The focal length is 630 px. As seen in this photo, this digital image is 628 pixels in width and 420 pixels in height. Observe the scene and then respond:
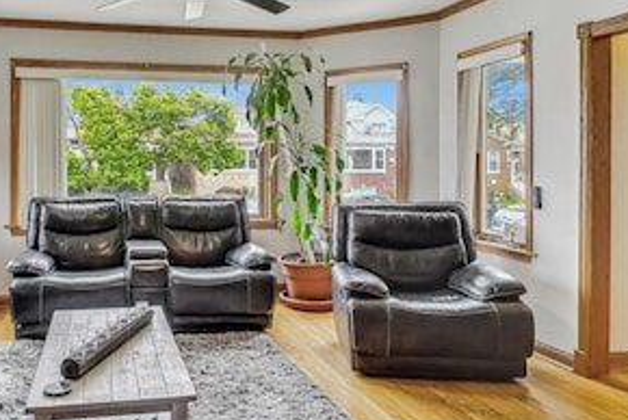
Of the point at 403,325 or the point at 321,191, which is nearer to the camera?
the point at 403,325

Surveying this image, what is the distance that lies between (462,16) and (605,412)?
10.4ft

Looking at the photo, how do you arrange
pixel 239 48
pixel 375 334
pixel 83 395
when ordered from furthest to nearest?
pixel 239 48 > pixel 375 334 > pixel 83 395

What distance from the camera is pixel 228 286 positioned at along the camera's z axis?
4549 millimetres

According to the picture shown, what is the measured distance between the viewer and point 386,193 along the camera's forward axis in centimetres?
617

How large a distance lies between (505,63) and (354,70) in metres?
1.42

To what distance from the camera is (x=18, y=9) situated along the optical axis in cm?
482

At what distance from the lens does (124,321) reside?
282 cm

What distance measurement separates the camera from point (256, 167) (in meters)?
6.31

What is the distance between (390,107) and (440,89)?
0.50 m

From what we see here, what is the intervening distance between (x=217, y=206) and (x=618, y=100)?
2.87 metres

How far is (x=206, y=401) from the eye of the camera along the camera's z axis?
329cm

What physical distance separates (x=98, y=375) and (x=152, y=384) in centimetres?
23

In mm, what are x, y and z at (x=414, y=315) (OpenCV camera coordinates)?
(533, 591, 3810)

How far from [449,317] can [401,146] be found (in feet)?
8.01

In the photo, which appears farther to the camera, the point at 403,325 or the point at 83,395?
the point at 403,325

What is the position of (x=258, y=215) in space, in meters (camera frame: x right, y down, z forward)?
(-0.58, 0.05, 6.25)

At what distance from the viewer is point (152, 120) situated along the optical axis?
5.83 meters

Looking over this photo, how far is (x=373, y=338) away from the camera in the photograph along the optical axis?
3.80m

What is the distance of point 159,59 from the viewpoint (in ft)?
18.7

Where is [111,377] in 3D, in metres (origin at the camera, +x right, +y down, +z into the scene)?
(-0.77, 0.63, 2.32)

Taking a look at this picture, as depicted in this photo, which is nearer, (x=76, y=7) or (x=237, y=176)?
(x=76, y=7)

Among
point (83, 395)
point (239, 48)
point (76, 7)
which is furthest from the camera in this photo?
point (239, 48)
